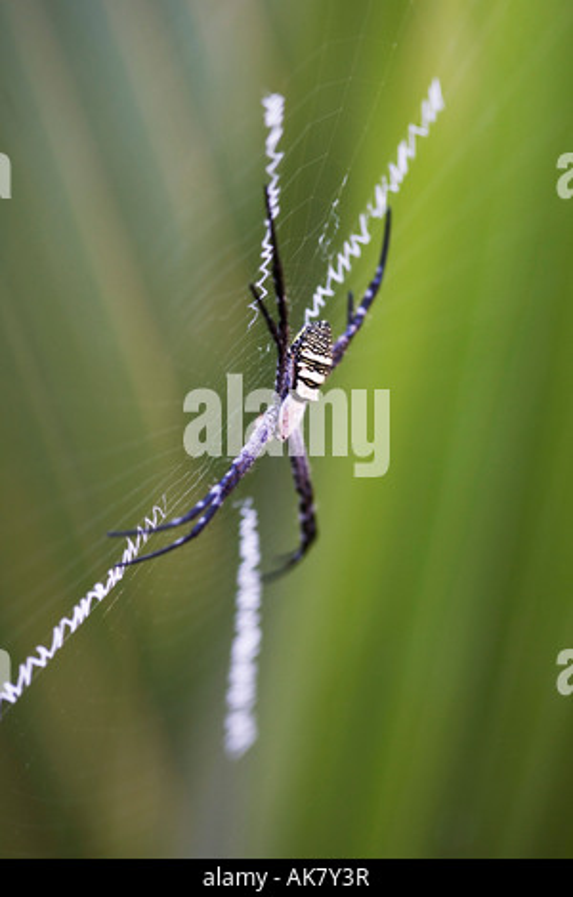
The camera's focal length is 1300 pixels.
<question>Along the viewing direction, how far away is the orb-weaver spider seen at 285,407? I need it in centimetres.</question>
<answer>It's about 17.1 cm away.</answer>
